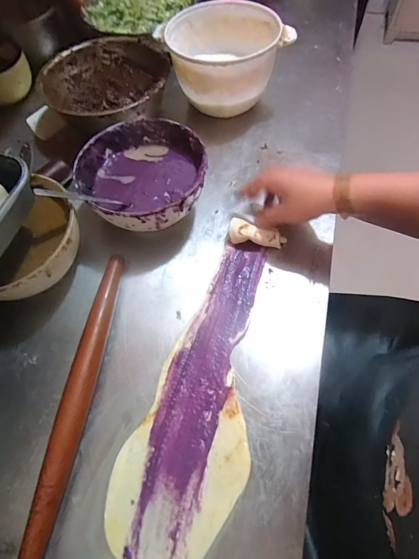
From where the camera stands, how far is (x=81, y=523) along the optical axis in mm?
331

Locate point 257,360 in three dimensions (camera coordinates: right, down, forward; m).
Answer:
(0.059, 0.099, 0.397)

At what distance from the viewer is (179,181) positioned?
48.2 cm

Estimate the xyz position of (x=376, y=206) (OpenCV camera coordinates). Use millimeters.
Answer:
(188, -81, 372)

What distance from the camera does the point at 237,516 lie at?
1.050 feet

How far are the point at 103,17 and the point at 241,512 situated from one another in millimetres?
958

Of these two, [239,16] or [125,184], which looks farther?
[239,16]

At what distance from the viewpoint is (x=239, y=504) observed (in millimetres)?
325

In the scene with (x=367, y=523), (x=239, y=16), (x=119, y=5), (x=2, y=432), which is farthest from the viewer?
(x=119, y=5)

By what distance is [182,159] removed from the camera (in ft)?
1.634

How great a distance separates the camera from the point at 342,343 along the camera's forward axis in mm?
451

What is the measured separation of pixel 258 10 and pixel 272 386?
618 millimetres

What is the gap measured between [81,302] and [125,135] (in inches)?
10.14

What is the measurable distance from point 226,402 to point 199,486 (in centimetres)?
8.8

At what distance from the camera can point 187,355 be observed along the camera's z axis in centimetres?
40.4

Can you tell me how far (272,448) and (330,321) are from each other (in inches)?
7.87

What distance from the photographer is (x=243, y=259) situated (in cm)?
46.5

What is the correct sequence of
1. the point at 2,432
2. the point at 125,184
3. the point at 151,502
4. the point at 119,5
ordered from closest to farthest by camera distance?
the point at 151,502
the point at 2,432
the point at 125,184
the point at 119,5

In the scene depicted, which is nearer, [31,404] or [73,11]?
[31,404]

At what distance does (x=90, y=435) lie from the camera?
36.8cm

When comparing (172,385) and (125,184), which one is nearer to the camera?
(172,385)

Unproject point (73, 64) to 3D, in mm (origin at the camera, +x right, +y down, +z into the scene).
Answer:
(-259, -409, 648)

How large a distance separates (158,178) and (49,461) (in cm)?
37.3
